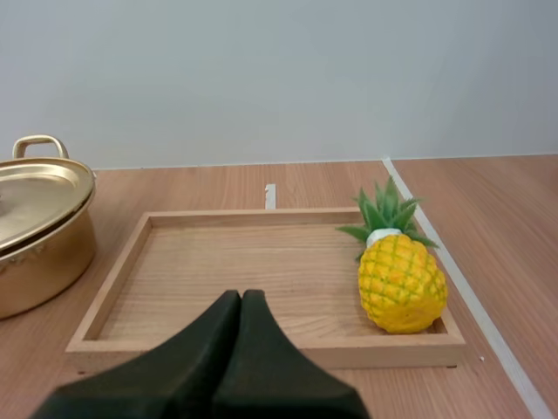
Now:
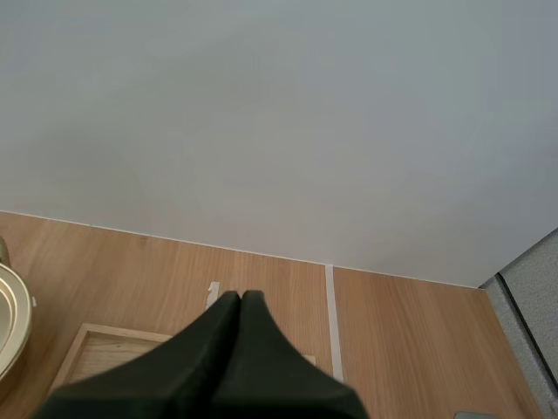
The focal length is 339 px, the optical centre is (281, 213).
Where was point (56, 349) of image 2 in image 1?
[121, 244]
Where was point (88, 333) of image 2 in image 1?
[150, 219]
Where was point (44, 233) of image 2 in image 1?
[100, 178]
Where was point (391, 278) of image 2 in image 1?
[459, 159]
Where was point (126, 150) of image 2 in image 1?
[163, 52]
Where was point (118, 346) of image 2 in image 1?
[181, 230]
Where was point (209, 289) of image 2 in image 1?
[266, 189]
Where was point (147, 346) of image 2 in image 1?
[211, 227]
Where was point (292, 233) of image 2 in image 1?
[338, 121]
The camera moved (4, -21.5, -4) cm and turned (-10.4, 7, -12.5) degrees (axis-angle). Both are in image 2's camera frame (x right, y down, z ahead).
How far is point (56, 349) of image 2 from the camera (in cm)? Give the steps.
In image 1: (121, 244)
Lens distortion: small
Without the rotation = (121, 244) rotated by (10.4, -7, 12.5) degrees = (69, 140)
Disparity in y = 140 − 349 = -209 px
Pixels from centre = 140 − 213 = -73 px
Depth = (focal length × move down − pixels from centre × move ahead) ÷ disparity = (339 × (-21.5) − (-73) × (-4)) ÷ (-209) = (-7288.5 − 292) ÷ (-209) = -7580.5 ÷ (-209) = 36.3 cm
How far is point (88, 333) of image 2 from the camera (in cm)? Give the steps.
In image 1: (150, 219)
Lens distortion: small
Without the rotation = (150, 219) rotated by (10.4, -7, 12.5) degrees = (105, 120)
Disparity in y = 120 − 333 = -213 px
Pixels from centre = 120 − 213 = -93 px
Depth = (focal length × move down − pixels from centre × move ahead) ÷ disparity = (339 × (-21.5) − (-93) × (-4)) ÷ (-213) = (-7288.5 − 372) ÷ (-213) = -7660.5 ÷ (-213) = 36.0 cm
